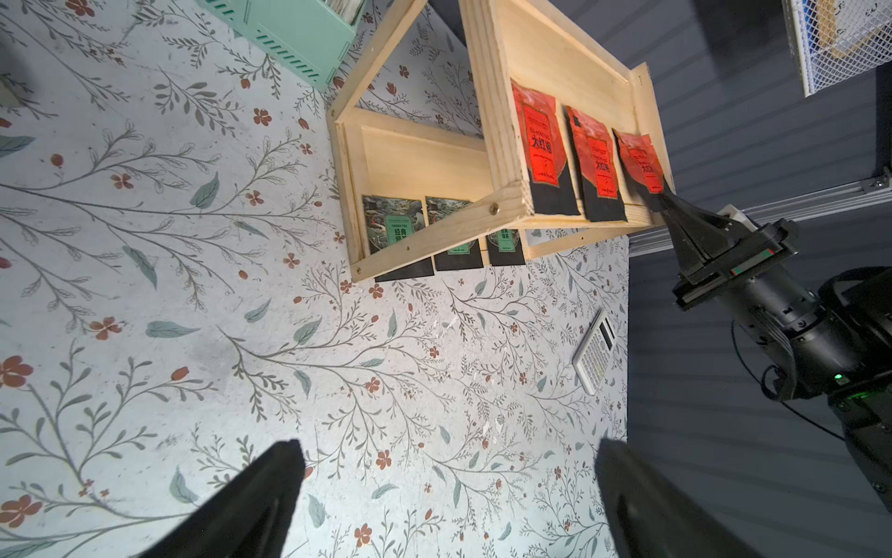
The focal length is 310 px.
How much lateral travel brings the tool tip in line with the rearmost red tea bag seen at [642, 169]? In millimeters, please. 206 to the right
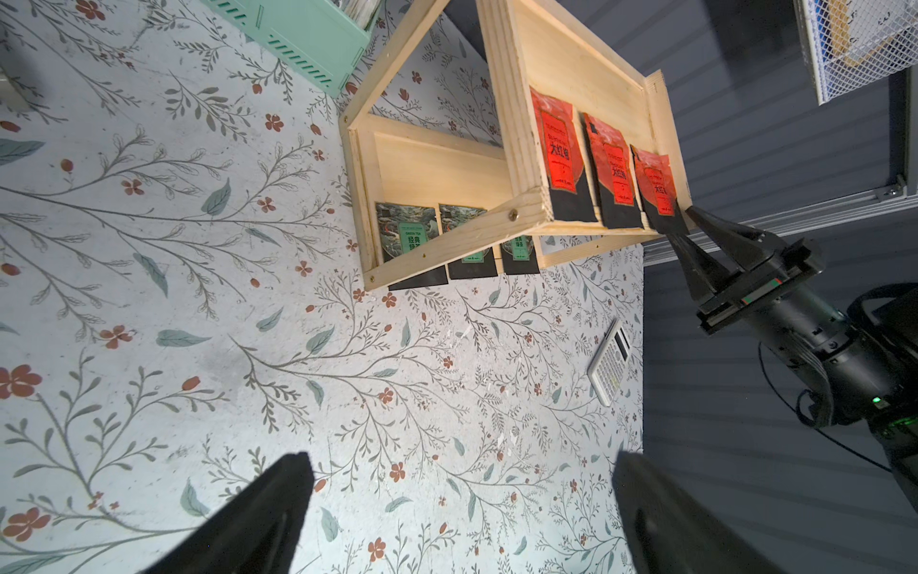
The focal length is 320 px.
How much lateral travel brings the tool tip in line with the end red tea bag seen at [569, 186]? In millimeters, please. 75 to the right
